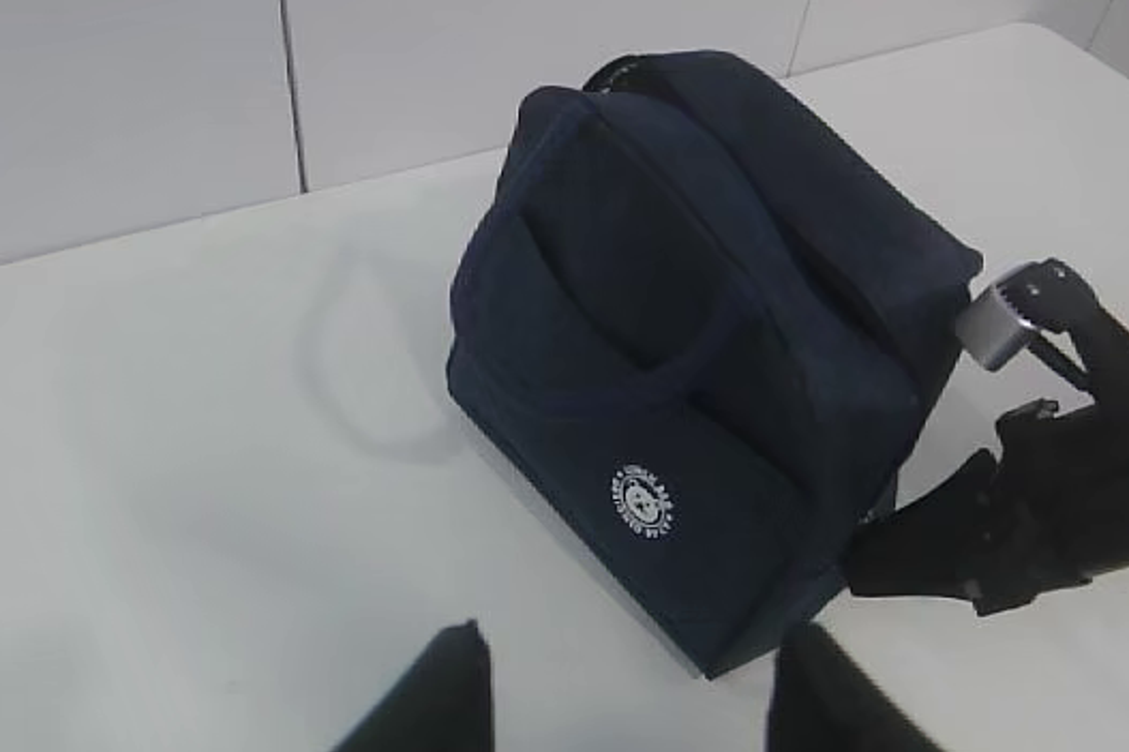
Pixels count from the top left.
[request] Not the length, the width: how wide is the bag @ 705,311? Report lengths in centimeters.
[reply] Approx. 19.4 centimeters
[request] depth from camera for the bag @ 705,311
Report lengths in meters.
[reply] Approx. 0.366 meters
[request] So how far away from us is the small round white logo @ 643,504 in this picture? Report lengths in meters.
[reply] Approx. 0.429 meters
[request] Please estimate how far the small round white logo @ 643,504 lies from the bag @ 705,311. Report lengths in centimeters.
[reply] Approx. 9.8 centimeters
